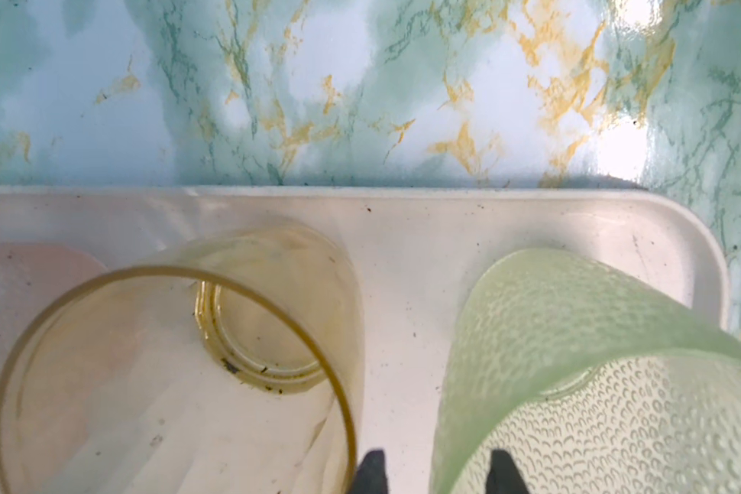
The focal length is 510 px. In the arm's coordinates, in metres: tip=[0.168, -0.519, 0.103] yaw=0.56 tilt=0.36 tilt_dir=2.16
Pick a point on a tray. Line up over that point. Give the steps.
Tray: at (424, 239)
Going straight down, the gripper lands at: (428, 479)
Gap right in the picture ≈ -0.002 m
Gap up in the picture ≈ 0.024 m
Picture right, in the arm's axes = (cos(yaw), sin(yaw)) = (cos(0.56), sin(0.56)) = (0.847, 0.531)
Picture up, in the arm's axes = (-sin(yaw), cos(yaw)) = (-0.531, 0.847)
Move = gap right · picture right + gap up · picture up = -0.002 · (0.847, 0.531) + 0.024 · (-0.531, 0.847) = (-0.014, 0.019) m
Goal = tip + move = (0.168, -0.519) + (-0.014, 0.019) = (0.154, -0.500) m
Length of the move = √((-0.014)² + 0.019²) = 0.024 m
Lined up before the move (within 0.02 m)? 0.024 ≥ 0.02, so no
